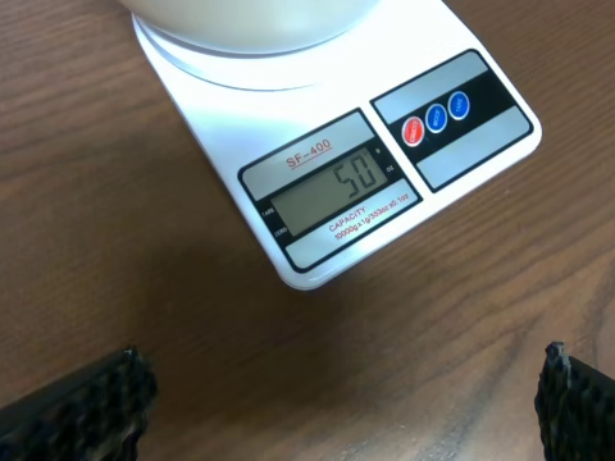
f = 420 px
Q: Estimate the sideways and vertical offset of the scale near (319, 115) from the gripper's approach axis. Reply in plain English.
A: To center the scale near (319, 115) on the tool axis, the gripper moves 1.3 centimeters left and 3.5 centimeters up.
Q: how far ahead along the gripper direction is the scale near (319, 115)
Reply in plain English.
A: Projected onto the approach axis, the distance from the fingertips to the scale near (319, 115) comes to 13.0 centimeters.
